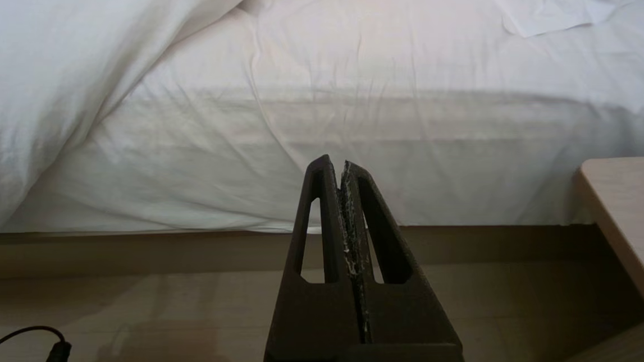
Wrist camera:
**Which is the closer of the two, the duvet at (x=32, y=86) or point (x=138, y=196)?
A: point (x=138, y=196)
B: the duvet at (x=32, y=86)**
B

**When you look at this picture and think about how far things are from the camera, which would you say is nearer, point (x=558, y=349) or point (x=146, y=101)?
A: point (x=146, y=101)
B: point (x=558, y=349)**
A

**Length of the straight line joining the duvet at (x=32, y=86) and point (x=621, y=18)?
A: 638 millimetres
B: 353 millimetres
C: 196 millimetres**
A

